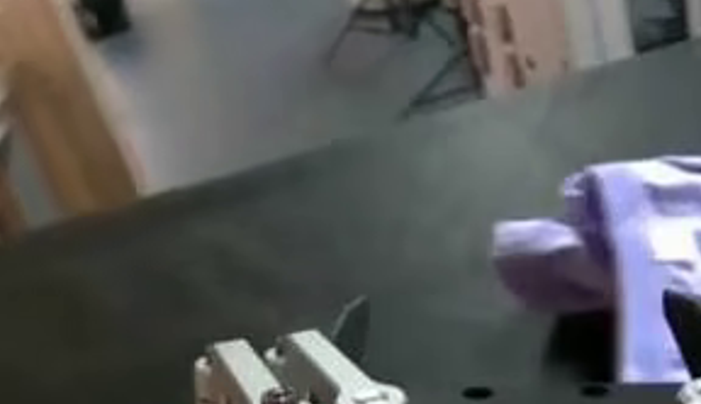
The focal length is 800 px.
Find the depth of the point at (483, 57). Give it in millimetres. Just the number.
1918
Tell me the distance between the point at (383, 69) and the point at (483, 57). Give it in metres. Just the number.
1.259
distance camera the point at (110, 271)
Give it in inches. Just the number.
19.4
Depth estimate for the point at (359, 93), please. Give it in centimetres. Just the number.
299.2
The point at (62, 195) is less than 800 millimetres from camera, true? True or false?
false
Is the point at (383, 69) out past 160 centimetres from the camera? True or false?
true
